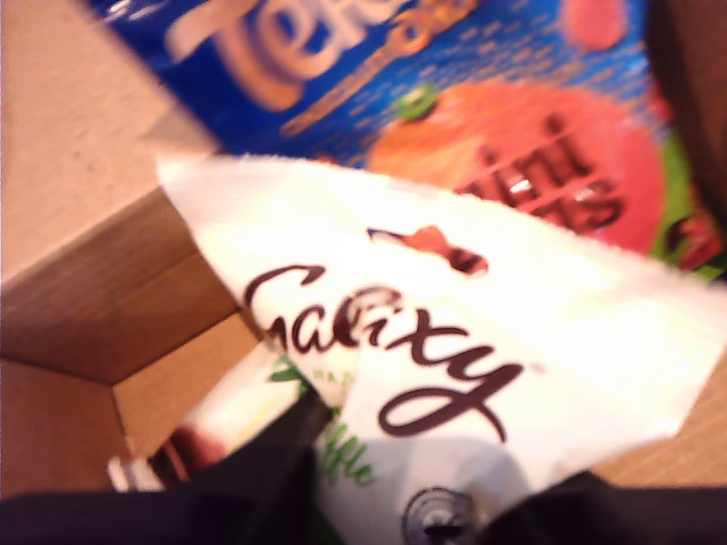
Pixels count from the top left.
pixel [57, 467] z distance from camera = 15 cm
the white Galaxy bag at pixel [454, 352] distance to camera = 9 cm
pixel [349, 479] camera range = 8 cm
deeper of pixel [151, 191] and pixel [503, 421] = Pixel [151, 191]
